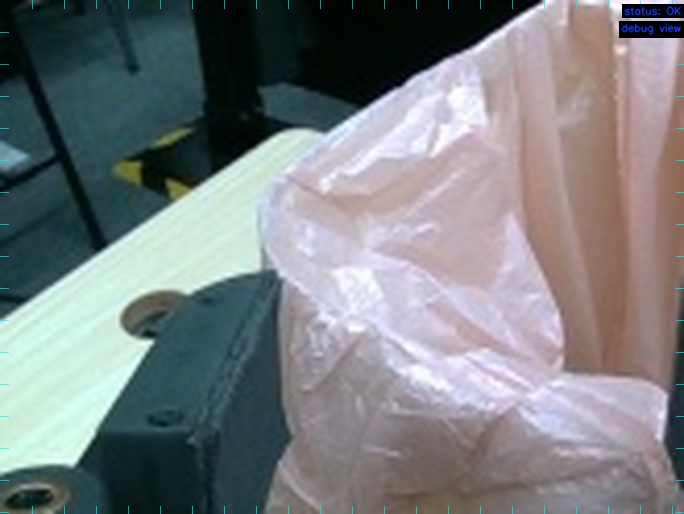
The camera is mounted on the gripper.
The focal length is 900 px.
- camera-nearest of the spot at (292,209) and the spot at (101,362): spot at (292,209)
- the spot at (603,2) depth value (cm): 22.3
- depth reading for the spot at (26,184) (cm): 192.8
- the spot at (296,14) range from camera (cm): 177.2
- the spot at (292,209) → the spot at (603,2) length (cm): 10.7
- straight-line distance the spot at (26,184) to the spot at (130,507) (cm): 196.5
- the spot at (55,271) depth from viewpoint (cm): 169.1
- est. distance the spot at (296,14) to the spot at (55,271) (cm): 66.6
